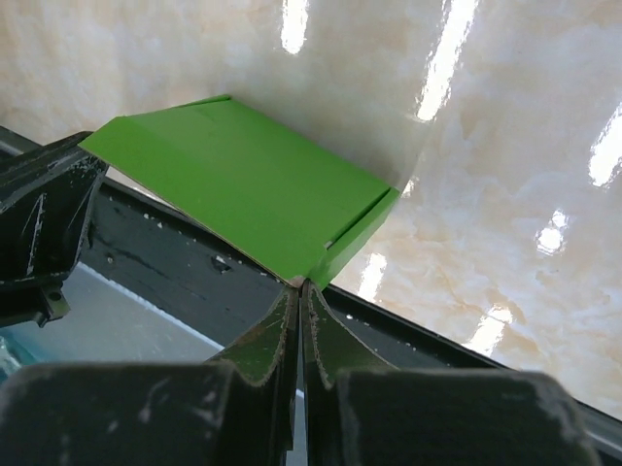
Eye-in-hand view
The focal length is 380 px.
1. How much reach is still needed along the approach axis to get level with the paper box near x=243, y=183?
5.0 cm in the pointing direction.
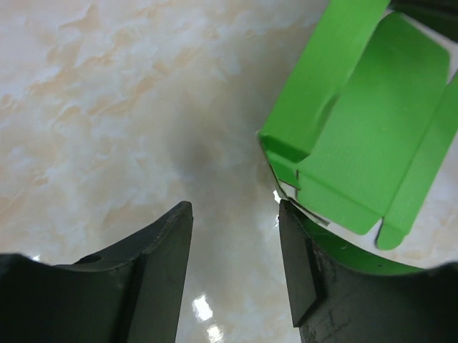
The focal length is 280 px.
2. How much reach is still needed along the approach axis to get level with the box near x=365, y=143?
7.4 cm in the pointing direction.
